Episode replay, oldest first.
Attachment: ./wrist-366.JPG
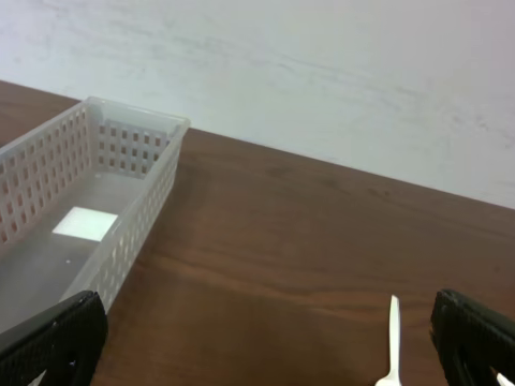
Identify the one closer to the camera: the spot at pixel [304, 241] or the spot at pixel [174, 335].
The spot at pixel [174, 335].
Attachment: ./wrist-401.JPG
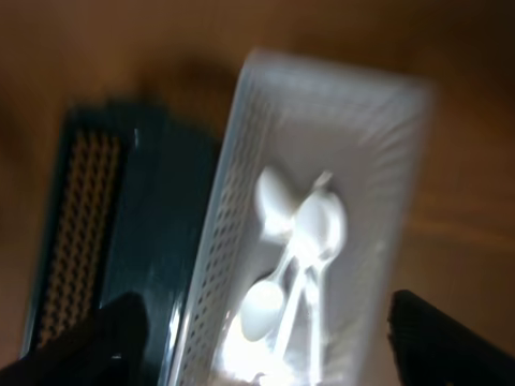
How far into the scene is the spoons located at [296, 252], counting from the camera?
334 millimetres.
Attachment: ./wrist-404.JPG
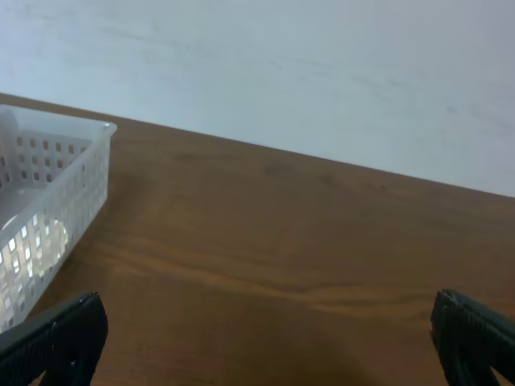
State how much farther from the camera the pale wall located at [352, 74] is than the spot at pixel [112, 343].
277 millimetres.
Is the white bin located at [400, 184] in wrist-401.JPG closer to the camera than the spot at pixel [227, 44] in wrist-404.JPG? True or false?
True.
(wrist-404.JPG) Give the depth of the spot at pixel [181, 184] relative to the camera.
467 millimetres.
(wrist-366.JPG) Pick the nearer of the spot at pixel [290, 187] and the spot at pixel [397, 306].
The spot at pixel [397, 306].
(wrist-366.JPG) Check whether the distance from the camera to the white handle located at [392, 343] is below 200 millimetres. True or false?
False.
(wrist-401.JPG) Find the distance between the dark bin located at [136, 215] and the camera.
355 millimetres.
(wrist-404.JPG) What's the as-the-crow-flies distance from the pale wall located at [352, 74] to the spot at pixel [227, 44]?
198 millimetres.
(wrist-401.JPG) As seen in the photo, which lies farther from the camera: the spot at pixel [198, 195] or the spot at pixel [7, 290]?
The spot at pixel [7, 290].
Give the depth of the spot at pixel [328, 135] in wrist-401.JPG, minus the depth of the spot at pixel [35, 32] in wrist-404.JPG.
-225 millimetres.
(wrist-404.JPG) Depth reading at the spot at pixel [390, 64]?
526 millimetres.
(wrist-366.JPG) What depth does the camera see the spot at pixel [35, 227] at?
335 millimetres.
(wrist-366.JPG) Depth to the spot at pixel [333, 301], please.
342 millimetres.
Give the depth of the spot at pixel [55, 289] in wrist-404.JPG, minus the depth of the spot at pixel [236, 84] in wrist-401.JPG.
-53 millimetres.
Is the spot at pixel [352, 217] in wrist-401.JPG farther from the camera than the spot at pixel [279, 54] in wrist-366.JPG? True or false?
False.
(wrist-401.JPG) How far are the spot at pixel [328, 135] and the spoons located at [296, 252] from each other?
115 millimetres.
